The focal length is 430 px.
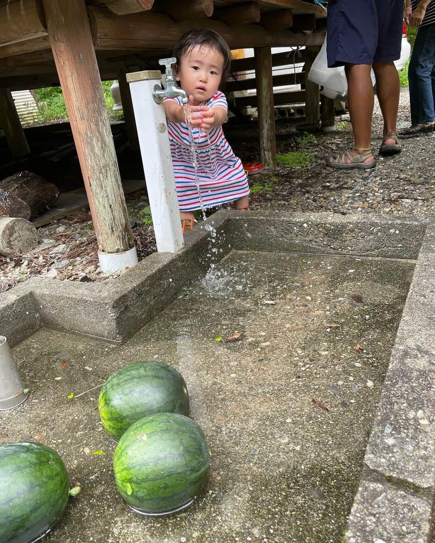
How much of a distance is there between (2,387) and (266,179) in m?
4.30

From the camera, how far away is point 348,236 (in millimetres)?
3164

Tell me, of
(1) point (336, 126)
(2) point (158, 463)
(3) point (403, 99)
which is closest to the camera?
(2) point (158, 463)

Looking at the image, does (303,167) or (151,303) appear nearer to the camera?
(151,303)

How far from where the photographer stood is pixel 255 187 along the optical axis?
17.4 ft

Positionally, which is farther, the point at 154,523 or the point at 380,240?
the point at 380,240

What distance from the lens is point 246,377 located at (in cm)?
209

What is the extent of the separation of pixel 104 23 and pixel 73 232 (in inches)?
88.1

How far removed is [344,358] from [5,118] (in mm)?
9500

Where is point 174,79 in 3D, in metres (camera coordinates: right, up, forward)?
(-0.27, 1.19, 2.67)

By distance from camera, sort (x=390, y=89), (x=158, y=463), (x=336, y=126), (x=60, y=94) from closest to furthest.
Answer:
(x=158, y=463) < (x=390, y=89) < (x=336, y=126) < (x=60, y=94)

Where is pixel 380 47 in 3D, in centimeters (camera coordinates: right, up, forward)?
(199, 272, 523)

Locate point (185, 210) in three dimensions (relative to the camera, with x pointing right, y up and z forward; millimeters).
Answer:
(-292, 546, 3875)

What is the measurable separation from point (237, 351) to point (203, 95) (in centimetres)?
214

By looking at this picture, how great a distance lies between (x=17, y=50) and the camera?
3.52 metres

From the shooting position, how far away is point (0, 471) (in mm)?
1348

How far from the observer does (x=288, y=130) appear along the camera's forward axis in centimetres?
922

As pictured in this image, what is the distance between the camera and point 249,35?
506cm

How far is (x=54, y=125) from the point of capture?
13.1 metres

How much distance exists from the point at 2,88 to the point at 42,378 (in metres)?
7.99

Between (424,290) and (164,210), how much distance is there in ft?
5.45

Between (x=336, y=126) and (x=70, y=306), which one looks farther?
(x=336, y=126)

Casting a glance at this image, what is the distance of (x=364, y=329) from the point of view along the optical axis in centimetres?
234
